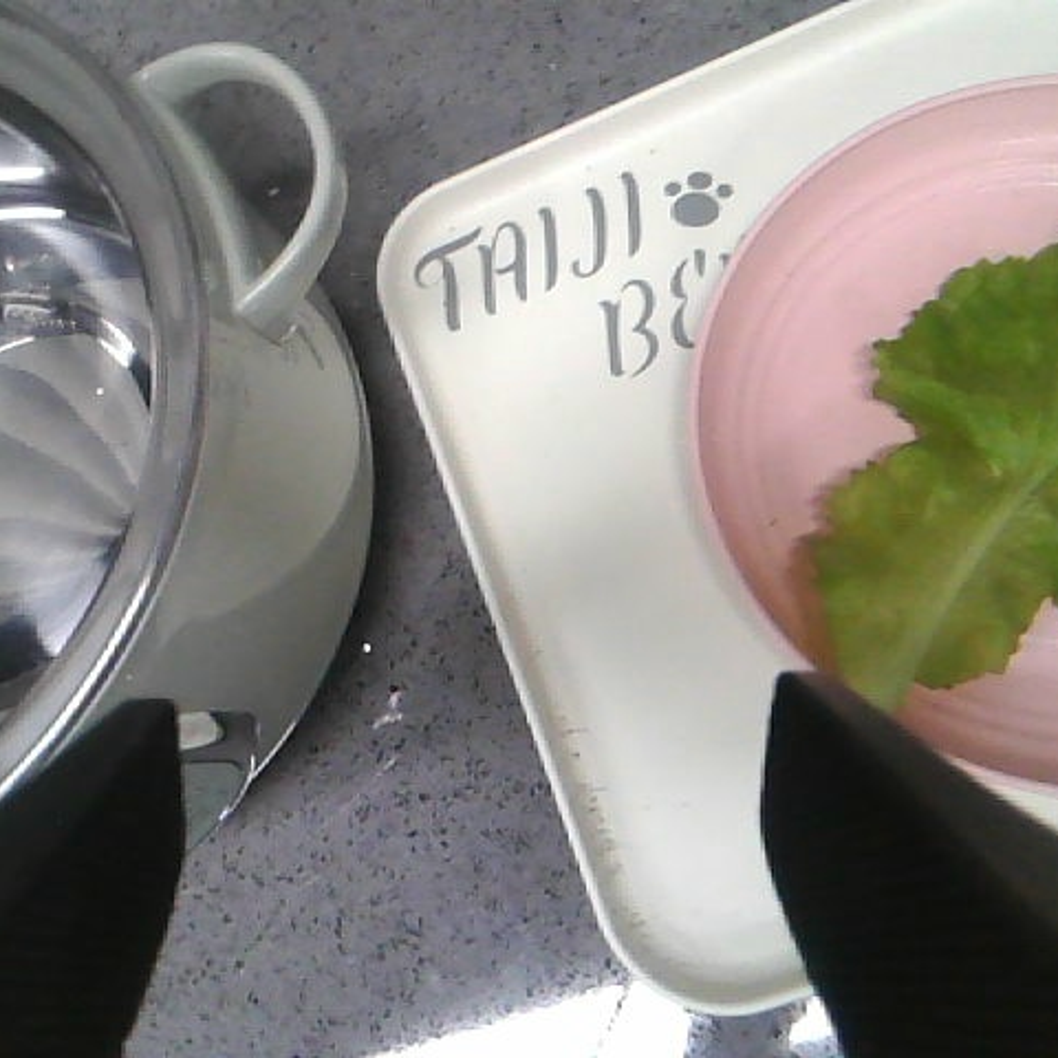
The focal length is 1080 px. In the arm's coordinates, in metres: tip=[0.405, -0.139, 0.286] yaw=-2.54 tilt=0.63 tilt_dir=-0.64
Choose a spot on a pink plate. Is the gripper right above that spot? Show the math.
Pink plate: pixel (992, 170)
Where the gripper would land: (614, 725)
Gap right in the image ~ 0.117 m
Gap up in the image ~ 0.166 m
Image right, in the arm's axes = (cos(yaw), sin(yaw)) = (cos(-2.54), sin(-2.54)) = (-0.824, -0.566)
Image up, in the arm's axes = (-sin(yaw), cos(yaw)) = (0.566, -0.824)
Move = gap right * image right + gap up * image up = 0.117 * (-0.824, -0.566) + 0.166 * (0.566, -0.824) = (-0.002, -0.203) m
New position = tip + move = (0.405, -0.139) + (-0.002, -0.203) = (0.403, -0.342) m
Length of the move = sqrt((-0.002)**2 + (-0.203)**2) = 0.203 m
Lined up (within 0.02 m)? 0.203 >= 0.02, so no
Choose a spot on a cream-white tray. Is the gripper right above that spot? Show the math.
Cream-white tray: pixel (547, 281)
Where the gripper would land: (614, 725)
Gap right in the image ~ -0.018 m
Gap up in the image ~ 0.140 m
Image right, in the arm's axes = (cos(yaw), sin(yaw)) = (cos(-2.54), sin(-2.54)) = (-0.824, -0.566)
Image up, in the arm's axes = (-sin(yaw), cos(yaw)) = (0.566, -0.824)
Move = gap right * image right + gap up * image up = -0.018 * (-0.824, -0.566) + 0.140 * (0.566, -0.824) = (0.094, -0.105) m
New position = tip + move = (0.405, -0.139) + (0.094, -0.105) = (0.499, -0.244) m
Length of the move = sqrt(0.094**2 + (-0.105)**2) = 0.141 m
Lined up (within 0.02 m)? 0.141 >= 0.02, so no
